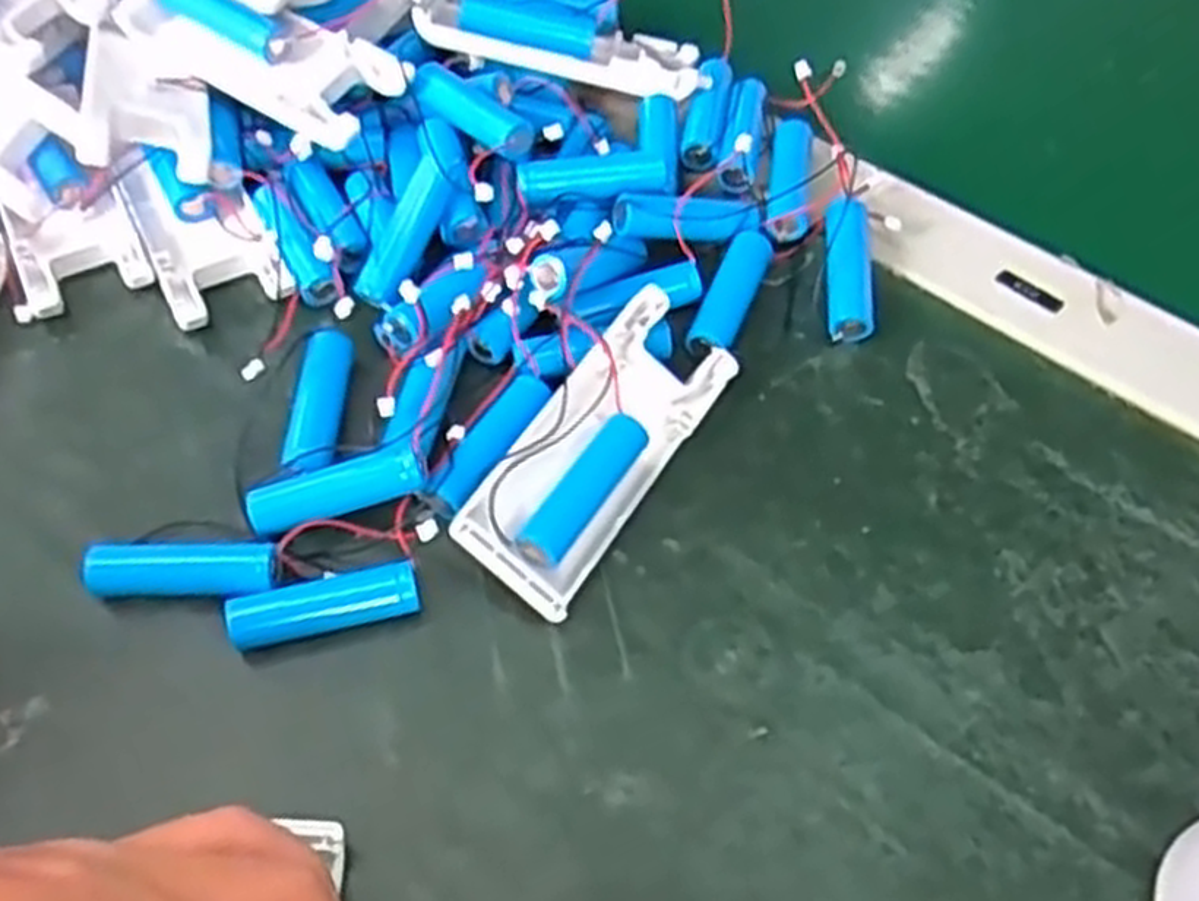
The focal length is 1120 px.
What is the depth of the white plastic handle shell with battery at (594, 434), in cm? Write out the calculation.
Edges: (723, 348), (519, 598)
Actual span ≈ 9.5 cm
Span in pixels = sqrt((723 - 519)^2 + (598 - 348)^2) = 323 px
Distance = focal length * actual span / span in pixels = 1120 * 9.5 / 323 = 32.9 cm
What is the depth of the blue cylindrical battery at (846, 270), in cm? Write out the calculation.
Edges: (845, 196), (852, 342)
Actual span ≈ 4.9 cm
Span in pixels = sqrt((852 - 845)^2 + (342 - 196)^2) = 146 px
Distance = focal length * actual span / span in pixels = 1120 * 4.9 / 146 = 37.6 cm
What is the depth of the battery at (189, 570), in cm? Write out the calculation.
Edges: (82, 570), (274, 569)
Actual span ≈ 5.3 cm
Span in pixels = sqrt((274 - 82)^2 + (570 - 569)^2) = 192 px
Distance = focal length * actual span / span in pixels = 1120 * 5.3 / 192 = 30.9 cm
